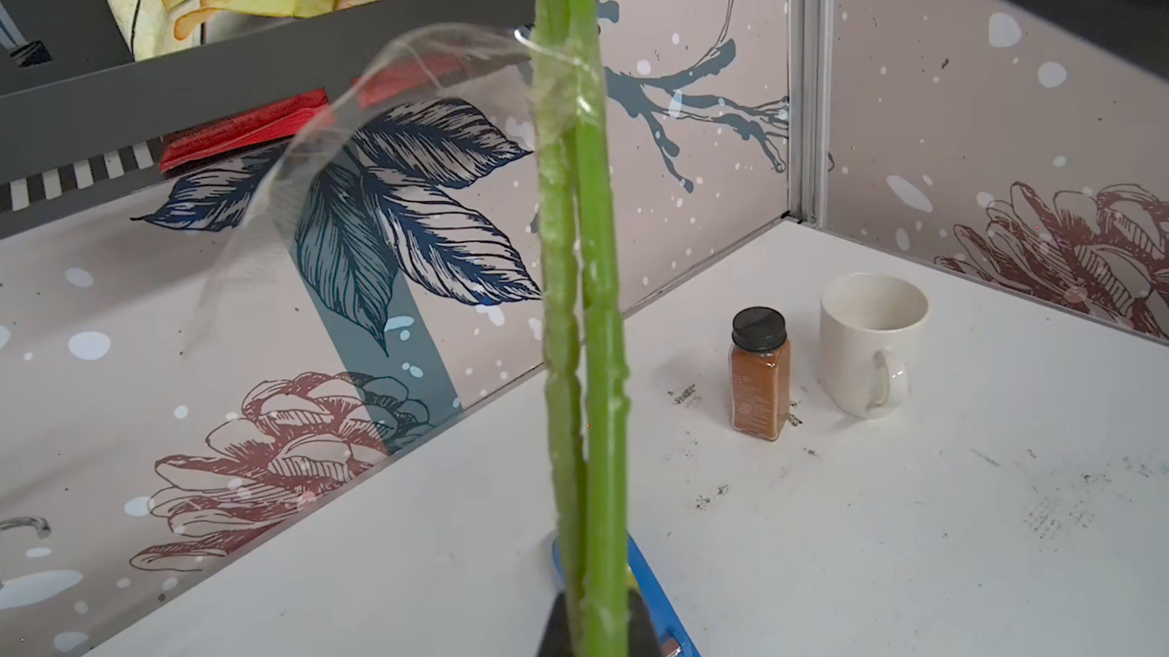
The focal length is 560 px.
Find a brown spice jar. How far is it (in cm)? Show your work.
Location: (759, 374)
Endpoints: (759, 306), (759, 438)
Span in pixels = 438 − 306 = 132 px
True span ≈ 11.4 cm
Depth = focal length × true span ÷ span in pixels = 560 × 11.4 ÷ 132 = 48.4 cm
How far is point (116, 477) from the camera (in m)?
0.467
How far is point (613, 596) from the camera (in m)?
0.066
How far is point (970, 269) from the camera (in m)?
0.708
